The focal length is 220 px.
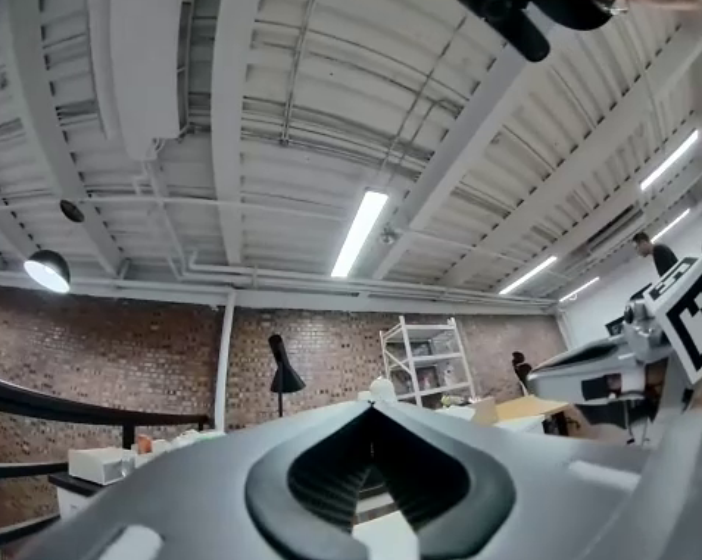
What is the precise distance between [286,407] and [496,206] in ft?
11.94

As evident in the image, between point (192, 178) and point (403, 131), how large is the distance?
203.7 centimetres

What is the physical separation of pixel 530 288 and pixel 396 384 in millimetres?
4328

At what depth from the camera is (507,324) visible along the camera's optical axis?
14.398 feet

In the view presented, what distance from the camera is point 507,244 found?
279.3cm

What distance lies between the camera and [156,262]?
2673 millimetres

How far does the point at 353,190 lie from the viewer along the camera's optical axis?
2269mm

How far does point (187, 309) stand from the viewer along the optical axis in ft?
8.48

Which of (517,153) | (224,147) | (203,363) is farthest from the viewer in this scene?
(203,363)

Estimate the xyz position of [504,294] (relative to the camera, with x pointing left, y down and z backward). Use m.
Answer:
(-3.266, 0.286, -4.165)

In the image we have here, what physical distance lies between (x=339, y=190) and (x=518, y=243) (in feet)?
10.32

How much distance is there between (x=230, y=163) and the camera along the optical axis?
1668 mm

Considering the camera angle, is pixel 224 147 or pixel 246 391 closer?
pixel 224 147

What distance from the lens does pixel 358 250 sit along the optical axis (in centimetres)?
216.8

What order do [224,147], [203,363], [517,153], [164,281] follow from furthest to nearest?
[164,281] → [203,363] → [517,153] → [224,147]

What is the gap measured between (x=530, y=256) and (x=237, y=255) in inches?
194.13

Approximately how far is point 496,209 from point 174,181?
3749 millimetres

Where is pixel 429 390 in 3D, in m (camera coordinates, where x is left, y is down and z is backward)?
(-0.930, 1.327, -2.398)

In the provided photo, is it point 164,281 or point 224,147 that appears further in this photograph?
point 164,281

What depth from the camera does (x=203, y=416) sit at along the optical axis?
186.6cm

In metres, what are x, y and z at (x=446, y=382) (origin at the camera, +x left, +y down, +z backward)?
(-1.235, 1.337, -2.569)

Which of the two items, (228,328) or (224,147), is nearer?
(224,147)

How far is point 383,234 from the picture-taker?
2170 mm
